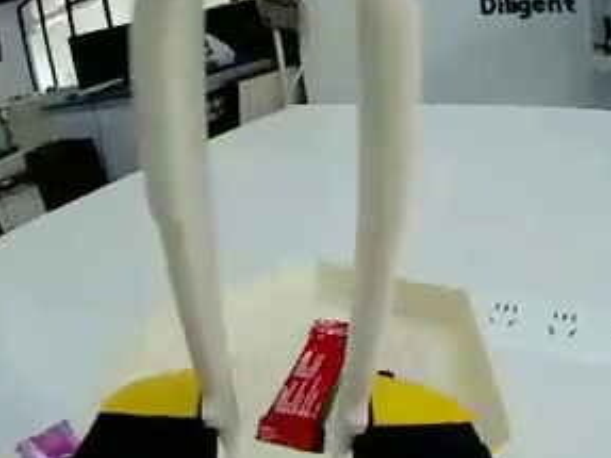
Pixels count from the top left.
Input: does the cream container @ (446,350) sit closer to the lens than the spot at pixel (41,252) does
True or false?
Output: true
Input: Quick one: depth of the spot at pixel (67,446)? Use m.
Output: 0.201
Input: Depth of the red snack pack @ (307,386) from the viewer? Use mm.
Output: 228
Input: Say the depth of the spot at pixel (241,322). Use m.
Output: 0.292
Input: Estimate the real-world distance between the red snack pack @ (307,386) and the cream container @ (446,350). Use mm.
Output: 83
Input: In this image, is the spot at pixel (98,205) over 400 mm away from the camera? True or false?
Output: true
